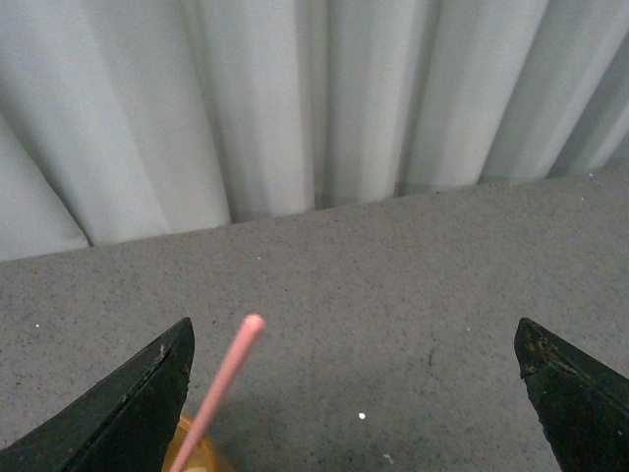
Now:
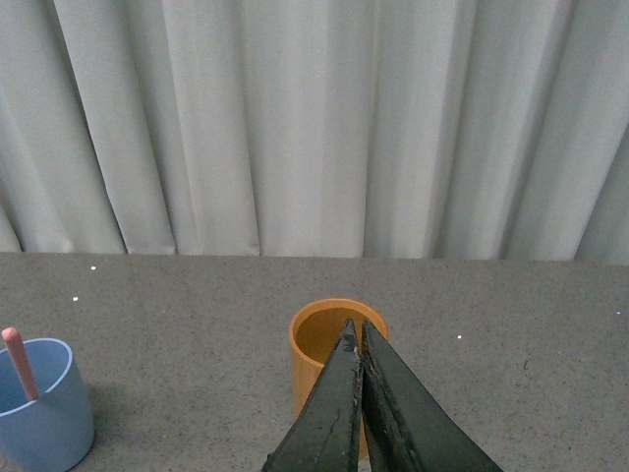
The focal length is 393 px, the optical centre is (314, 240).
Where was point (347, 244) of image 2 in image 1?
[204, 210]
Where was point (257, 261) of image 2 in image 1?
[84, 257]
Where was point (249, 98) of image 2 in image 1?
out of view
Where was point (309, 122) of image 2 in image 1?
[81, 52]
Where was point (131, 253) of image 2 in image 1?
out of view
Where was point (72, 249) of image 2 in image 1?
out of view
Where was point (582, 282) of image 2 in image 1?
[490, 216]
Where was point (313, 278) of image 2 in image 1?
[162, 274]
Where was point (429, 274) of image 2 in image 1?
[315, 237]
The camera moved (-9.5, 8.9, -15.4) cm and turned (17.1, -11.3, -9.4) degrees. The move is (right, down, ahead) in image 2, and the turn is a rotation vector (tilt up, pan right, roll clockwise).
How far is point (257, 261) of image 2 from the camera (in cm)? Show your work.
Match in image 1: (84, 257)
Lens distortion: small
Corrected for the turn = (84, 257) rotated by (-17.1, 11.3, 9.4) degrees = (162, 341)
Parallax in x = 162 - 257 = -95 px
Pixels from centre = 162 - 314 = -152 px
Depth = (focal length * move right - pixels from centre * move ahead) / parallax = (393 * (-9.5) - (-152) * (-15.4)) / (-95) = (-3733.5 - 2340.8) / (-95) = -6074.3 / (-95) = 63.9 cm
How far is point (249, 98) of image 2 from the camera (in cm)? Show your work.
Match in image 1: out of view, so can't triangulate
Depth ~ 54.9 cm
